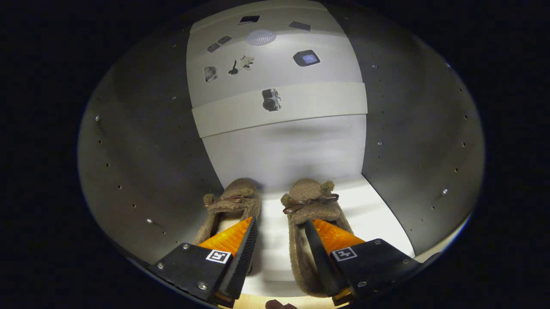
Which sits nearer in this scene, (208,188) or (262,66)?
(262,66)

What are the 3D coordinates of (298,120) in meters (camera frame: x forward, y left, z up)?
(0.229, -0.032, 0.078)

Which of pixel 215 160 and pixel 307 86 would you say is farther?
pixel 215 160

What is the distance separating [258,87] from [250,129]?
8.7 centimetres

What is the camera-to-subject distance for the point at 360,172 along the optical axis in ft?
0.927

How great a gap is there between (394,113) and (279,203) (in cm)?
26.4

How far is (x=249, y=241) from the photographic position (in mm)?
100

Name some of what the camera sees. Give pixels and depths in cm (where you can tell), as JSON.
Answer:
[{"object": "open shoe cabinet", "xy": [142, 171]}, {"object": "cabinet floor", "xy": [374, 214], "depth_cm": 17.7}]

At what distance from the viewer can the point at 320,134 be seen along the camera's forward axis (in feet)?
0.782

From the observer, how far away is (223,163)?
27.4cm

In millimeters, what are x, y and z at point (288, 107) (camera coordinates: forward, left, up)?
(219, -15, 100)

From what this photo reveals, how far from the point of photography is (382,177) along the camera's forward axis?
0.647ft

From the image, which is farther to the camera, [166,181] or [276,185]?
[276,185]

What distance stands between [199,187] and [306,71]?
301 mm

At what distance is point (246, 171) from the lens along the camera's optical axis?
282mm

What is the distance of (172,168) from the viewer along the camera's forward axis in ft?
0.546

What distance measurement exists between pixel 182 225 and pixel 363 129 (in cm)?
36.5

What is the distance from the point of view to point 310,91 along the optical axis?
0.204 m
